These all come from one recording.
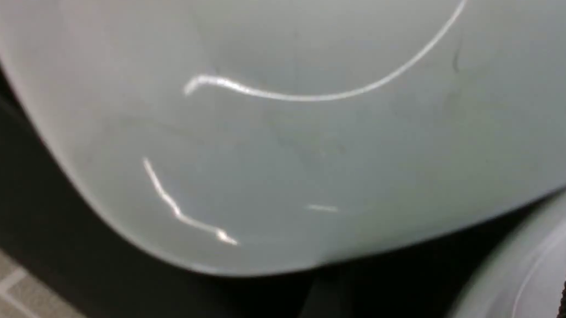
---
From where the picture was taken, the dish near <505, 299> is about 129mm away.
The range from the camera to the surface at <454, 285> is 135mm.
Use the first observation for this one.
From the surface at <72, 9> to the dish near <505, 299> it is 124mm.
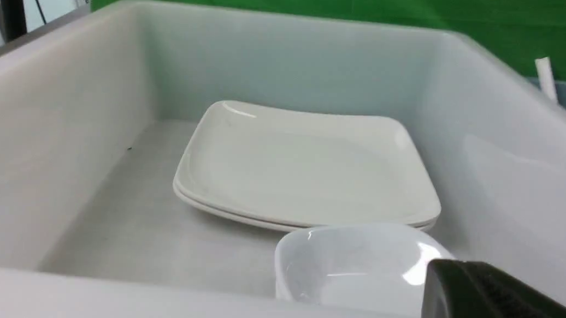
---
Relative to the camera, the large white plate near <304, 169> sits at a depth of 508mm.
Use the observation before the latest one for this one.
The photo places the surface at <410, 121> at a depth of 112mm.
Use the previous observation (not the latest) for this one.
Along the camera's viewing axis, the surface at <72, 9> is 98mm out.
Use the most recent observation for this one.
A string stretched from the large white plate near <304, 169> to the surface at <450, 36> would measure 228mm.
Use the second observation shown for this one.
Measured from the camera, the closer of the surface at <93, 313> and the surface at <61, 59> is the surface at <93, 313>.
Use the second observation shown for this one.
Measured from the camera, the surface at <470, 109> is 474mm away.
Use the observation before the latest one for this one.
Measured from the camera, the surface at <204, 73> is 108mm away.
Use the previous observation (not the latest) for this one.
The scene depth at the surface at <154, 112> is 105mm.
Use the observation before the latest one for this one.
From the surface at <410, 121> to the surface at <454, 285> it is 52mm.
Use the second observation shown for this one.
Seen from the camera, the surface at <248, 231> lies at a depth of 420mm.
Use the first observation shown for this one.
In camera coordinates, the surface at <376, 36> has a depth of 108mm.
